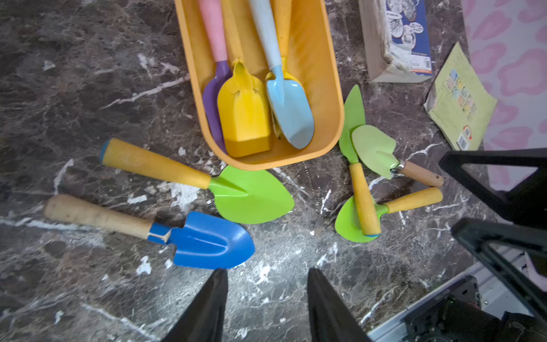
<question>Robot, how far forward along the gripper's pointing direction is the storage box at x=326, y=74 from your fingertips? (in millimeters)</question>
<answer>193mm</answer>
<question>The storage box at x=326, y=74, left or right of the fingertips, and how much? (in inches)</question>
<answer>right by 2.8in</answer>
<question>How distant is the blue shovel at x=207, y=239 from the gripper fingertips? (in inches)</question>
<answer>6.0in</answer>
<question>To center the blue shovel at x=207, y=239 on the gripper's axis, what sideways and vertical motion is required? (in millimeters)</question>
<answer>left by 72mm, down by 83mm</answer>
